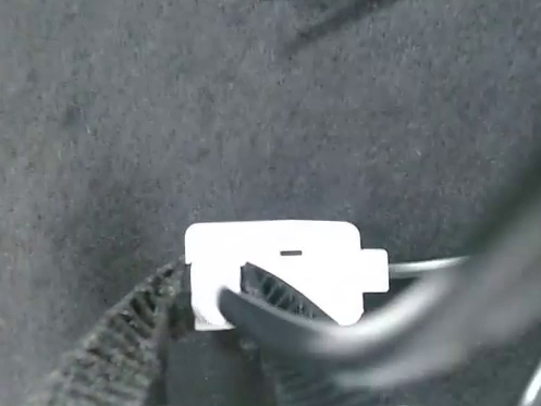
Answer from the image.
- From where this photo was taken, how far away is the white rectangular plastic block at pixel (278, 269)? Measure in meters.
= 0.124
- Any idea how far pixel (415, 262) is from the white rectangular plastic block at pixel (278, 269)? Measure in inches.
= 1.4
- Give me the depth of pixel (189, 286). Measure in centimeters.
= 12.4
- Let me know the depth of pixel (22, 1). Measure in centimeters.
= 14.5
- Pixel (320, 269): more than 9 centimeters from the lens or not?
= yes
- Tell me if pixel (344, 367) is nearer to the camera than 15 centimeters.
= yes
